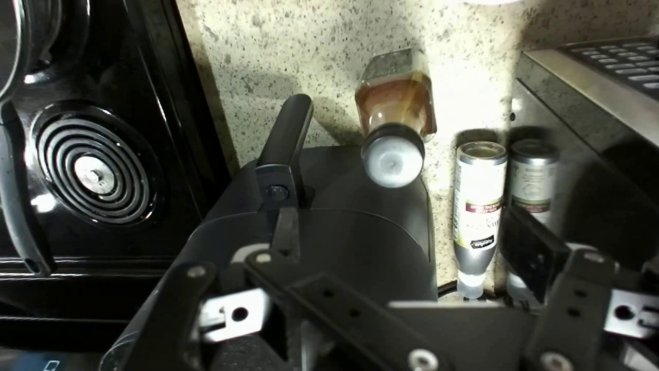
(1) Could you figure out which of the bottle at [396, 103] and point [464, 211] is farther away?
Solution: Point [464, 211].
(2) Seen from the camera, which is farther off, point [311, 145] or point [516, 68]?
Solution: Point [311, 145].
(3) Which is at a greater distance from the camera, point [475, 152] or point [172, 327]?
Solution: Point [475, 152].
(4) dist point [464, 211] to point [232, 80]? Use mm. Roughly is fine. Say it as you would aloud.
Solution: Three hundred sixteen millimetres.
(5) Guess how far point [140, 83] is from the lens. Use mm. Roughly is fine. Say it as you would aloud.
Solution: Four hundred twelve millimetres.
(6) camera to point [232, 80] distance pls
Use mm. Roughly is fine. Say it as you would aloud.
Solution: Four hundred fifty-three millimetres.
